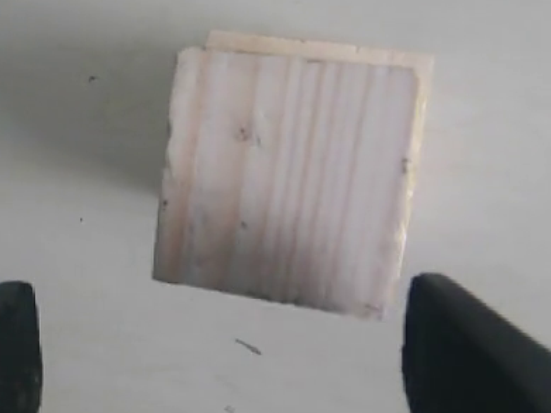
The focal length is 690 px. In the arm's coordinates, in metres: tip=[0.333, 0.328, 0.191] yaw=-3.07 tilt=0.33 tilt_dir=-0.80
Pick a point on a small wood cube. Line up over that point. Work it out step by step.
Small wood cube: pixel (292, 155)
Where the gripper would land: (241, 295)
Error right in the image ≈ 0.009 m
Error up in the image ≈ 0.028 m
Image right, in the arm's axes = (cos(yaw), sin(yaw)) = (cos(-3.07), sin(-3.07)) = (-0.997, -0.072)
Image up, in the arm's axes = (-sin(yaw), cos(yaw)) = (0.072, -0.997)
Move = error right × image right + error up × image up = 0.009 × (-0.997, -0.072) + 0.028 × (0.072, -0.997) = (-0.007, -0.029) m
Goal = tip + move = (0.333, 0.328) + (-0.007, -0.029) = (0.326, 0.299) m
Distance to move = √((-0.007)² + (-0.029)²) = 0.030 m
Lined up to begin with (within 0.02 m)? 0.030 ≥ 0.02, so no
